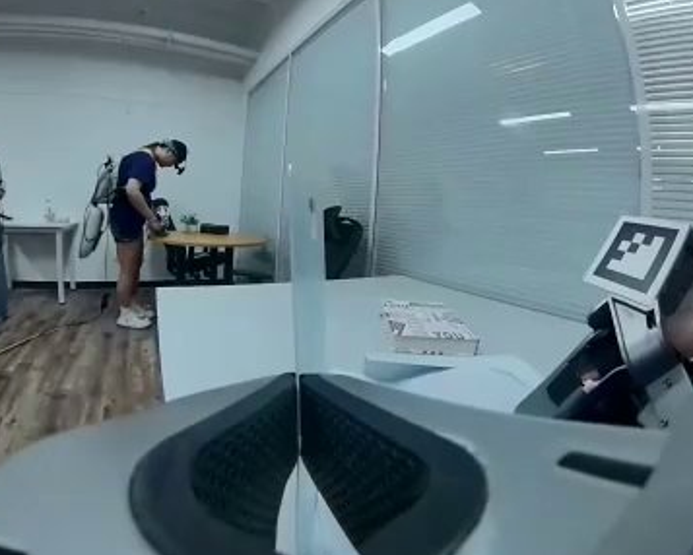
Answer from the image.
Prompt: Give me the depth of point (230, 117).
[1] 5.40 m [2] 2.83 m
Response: [2] 2.83 m

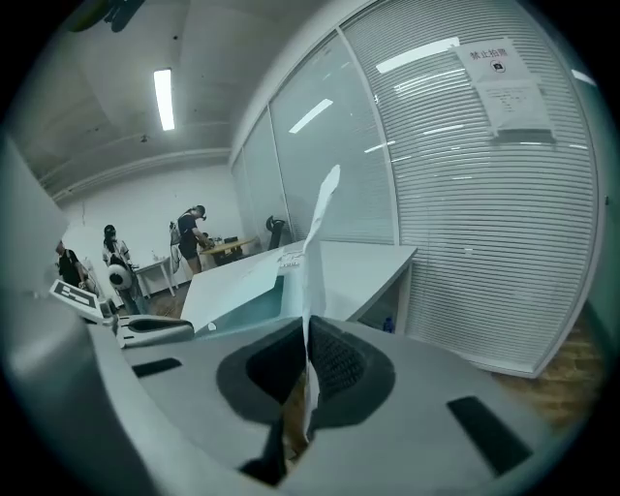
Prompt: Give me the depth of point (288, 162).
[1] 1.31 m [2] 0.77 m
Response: [1] 1.31 m

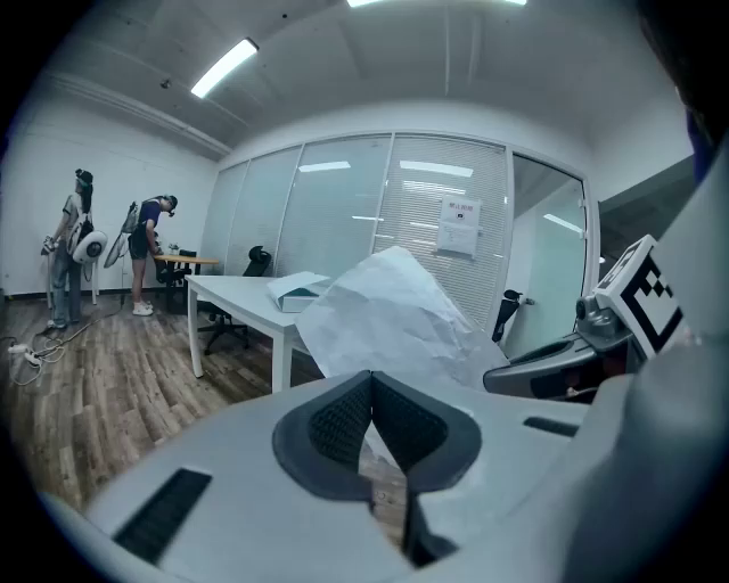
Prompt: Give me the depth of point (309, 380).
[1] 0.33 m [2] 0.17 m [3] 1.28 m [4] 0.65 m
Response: [3] 1.28 m

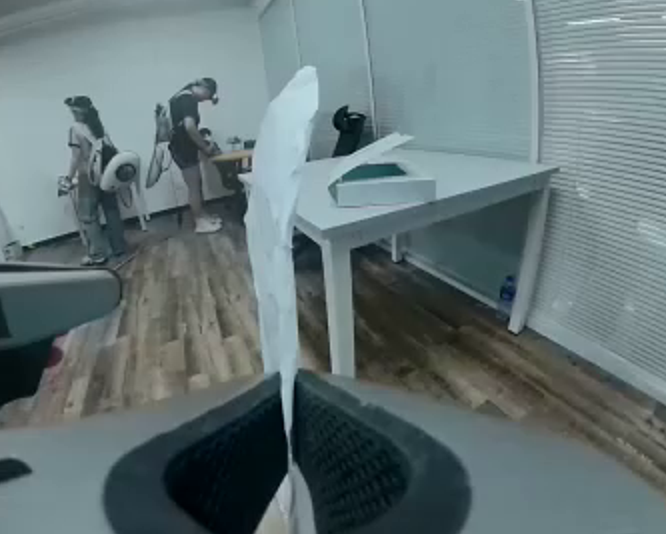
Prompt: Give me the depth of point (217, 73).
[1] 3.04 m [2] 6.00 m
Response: [1] 3.04 m

